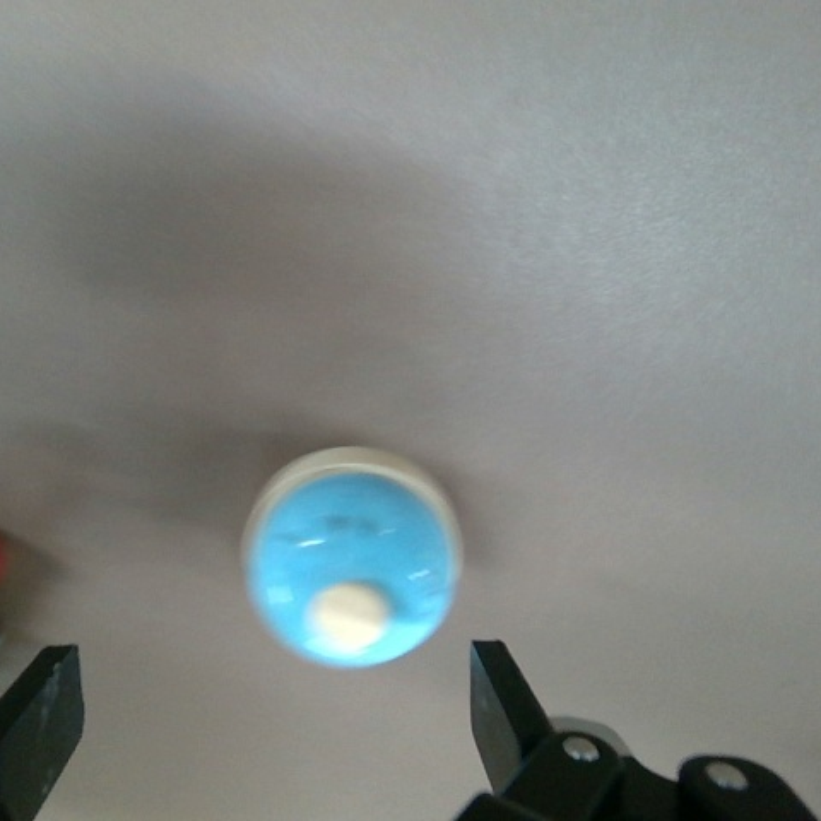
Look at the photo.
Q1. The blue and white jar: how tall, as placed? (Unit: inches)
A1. 1.6 in.

